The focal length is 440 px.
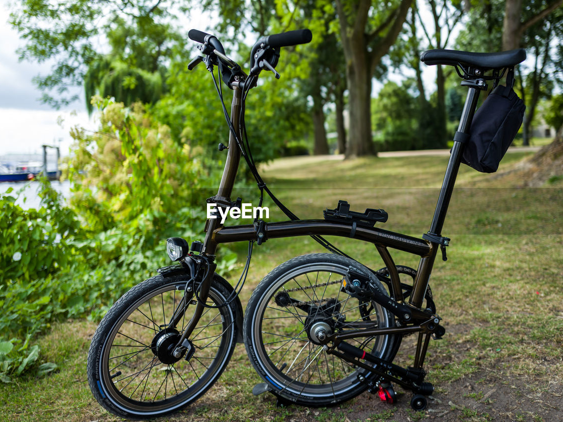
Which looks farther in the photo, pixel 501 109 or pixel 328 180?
pixel 328 180

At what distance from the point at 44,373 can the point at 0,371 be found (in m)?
0.24

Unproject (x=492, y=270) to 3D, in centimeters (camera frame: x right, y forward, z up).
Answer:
(211, 432, -60)

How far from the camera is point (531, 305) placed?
339cm

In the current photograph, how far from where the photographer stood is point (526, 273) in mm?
4148

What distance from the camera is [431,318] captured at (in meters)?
2.23

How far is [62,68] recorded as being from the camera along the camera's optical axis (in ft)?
35.5

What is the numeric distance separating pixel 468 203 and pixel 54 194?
6.61 meters

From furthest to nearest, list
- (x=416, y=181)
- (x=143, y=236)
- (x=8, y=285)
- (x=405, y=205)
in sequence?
(x=416, y=181), (x=405, y=205), (x=143, y=236), (x=8, y=285)

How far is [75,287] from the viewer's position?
12.3 feet

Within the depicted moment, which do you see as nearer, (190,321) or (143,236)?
(190,321)

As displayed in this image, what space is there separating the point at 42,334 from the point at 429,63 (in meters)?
3.25

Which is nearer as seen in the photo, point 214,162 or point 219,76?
point 219,76

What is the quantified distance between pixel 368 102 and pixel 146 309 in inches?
552

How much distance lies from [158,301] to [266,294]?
6.44 ft

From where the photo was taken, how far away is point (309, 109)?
26.4 m

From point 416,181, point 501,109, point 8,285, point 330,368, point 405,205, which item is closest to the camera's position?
point 501,109

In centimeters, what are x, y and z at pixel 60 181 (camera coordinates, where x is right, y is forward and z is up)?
(-254, 505, 34)

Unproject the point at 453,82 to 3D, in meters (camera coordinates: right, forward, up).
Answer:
(14.94, 37.63, 11.15)

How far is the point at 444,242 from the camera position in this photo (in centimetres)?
217

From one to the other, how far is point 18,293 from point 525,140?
26.7 meters

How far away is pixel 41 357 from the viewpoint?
291 cm

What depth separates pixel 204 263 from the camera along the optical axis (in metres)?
2.17
